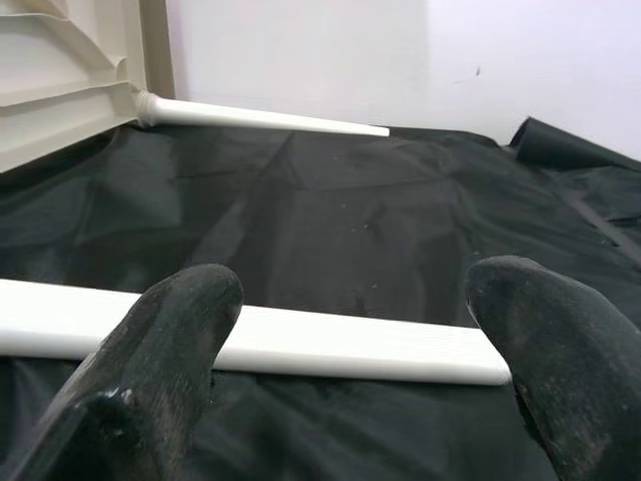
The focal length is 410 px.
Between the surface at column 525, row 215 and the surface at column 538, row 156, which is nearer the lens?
The surface at column 525, row 215

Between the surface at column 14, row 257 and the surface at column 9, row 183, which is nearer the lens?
The surface at column 14, row 257

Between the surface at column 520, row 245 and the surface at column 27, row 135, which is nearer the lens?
The surface at column 520, row 245

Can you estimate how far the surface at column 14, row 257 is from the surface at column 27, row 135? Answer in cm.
Approximately 20.8 centimeters

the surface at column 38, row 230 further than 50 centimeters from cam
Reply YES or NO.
NO

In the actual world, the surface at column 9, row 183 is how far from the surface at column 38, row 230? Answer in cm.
Approximately 11.6 centimeters

